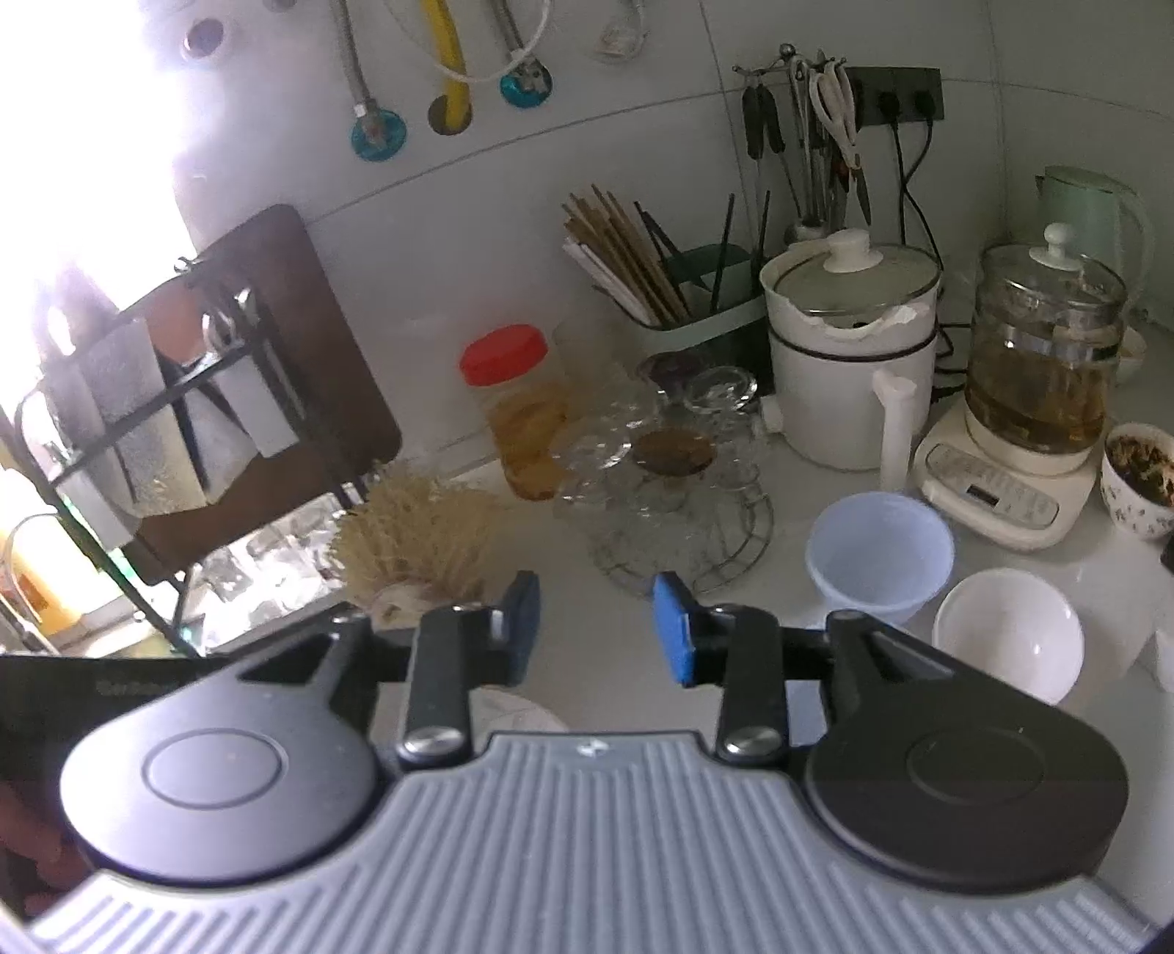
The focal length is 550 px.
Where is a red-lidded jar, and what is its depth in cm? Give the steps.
Pixel: (511, 372)
Opposite edges: (489, 428), (569, 394)
Size in the image = √((569 - 489)² + (428 - 394)²) = 87 px
Real size ≈ 9.0 cm
Depth = focal length · real size / size in the image = 550 · 9.0 / 87 = 56.9 cm
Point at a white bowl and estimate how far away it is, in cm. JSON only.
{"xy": [1004, 621], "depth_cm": 31.0}
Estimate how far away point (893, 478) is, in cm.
42.5
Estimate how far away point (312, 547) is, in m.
0.530
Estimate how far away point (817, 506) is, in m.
0.480
